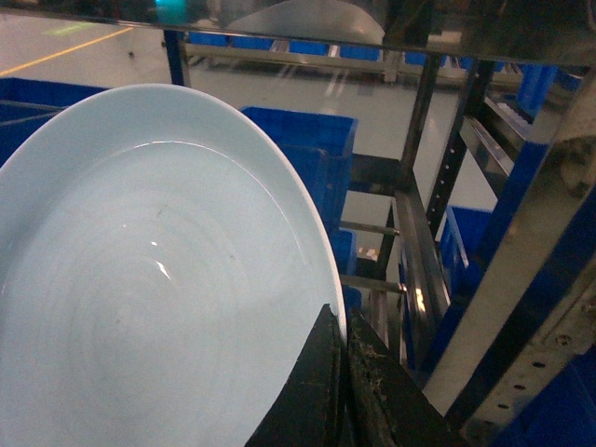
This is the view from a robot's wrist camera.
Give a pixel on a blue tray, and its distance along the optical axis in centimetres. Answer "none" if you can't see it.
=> (300,132), 106 centimetres
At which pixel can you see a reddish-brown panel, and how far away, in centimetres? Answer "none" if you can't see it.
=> none
